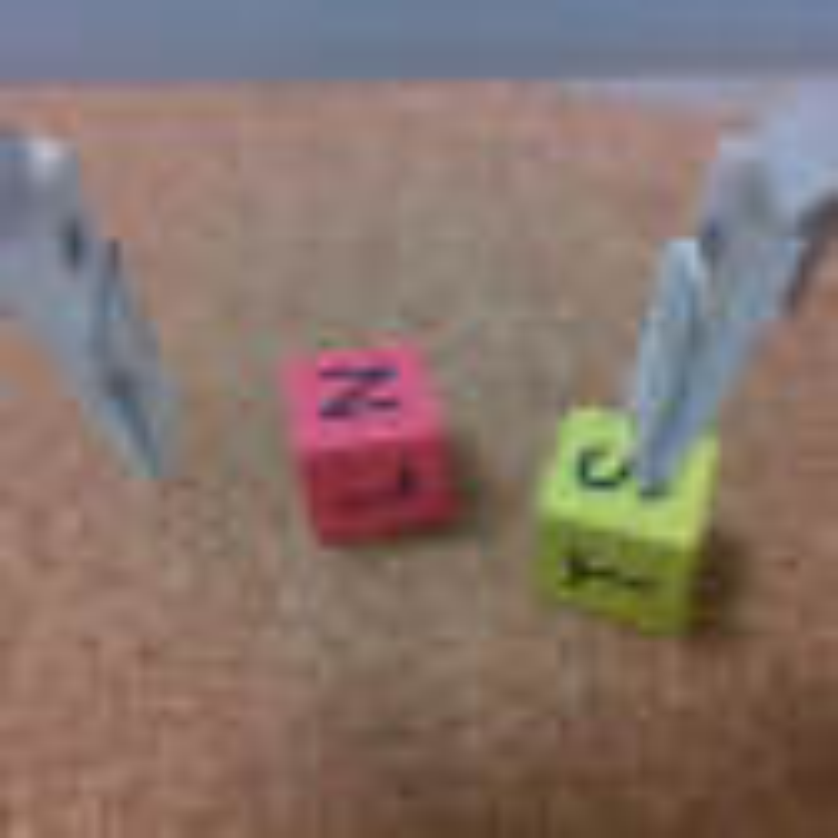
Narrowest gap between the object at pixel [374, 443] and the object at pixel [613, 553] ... 2.4 centimetres
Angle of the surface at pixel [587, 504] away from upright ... 88 degrees
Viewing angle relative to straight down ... 43 degrees
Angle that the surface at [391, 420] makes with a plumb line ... 87 degrees
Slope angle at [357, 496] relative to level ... 89 degrees
